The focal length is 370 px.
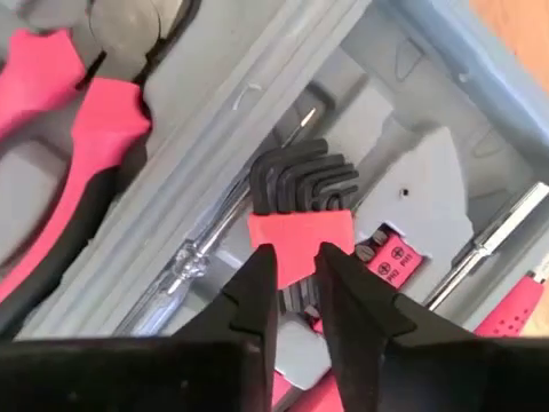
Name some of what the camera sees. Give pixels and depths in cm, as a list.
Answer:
- red hex-key holder (291, 240): 12.5 cm

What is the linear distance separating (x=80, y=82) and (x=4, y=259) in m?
0.062

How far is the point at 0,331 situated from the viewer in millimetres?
116

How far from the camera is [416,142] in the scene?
140mm

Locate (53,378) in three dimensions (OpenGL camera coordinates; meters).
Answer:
(-0.021, -0.017, -0.035)

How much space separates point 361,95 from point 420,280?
74 mm

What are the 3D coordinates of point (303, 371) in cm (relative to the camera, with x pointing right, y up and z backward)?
(1.1, -6.3, -14.2)

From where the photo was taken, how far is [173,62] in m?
0.110

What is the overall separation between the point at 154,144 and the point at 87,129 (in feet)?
0.063

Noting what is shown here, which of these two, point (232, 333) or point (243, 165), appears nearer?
point (232, 333)

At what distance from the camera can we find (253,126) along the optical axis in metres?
0.115

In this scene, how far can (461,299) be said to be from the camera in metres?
0.151

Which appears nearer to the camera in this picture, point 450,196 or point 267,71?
point 267,71

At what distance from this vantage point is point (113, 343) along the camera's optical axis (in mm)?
36

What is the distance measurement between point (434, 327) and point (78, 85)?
0.361ft

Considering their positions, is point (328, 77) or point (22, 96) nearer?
point (22, 96)

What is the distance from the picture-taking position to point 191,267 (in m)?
0.130

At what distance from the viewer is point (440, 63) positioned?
5.57 inches
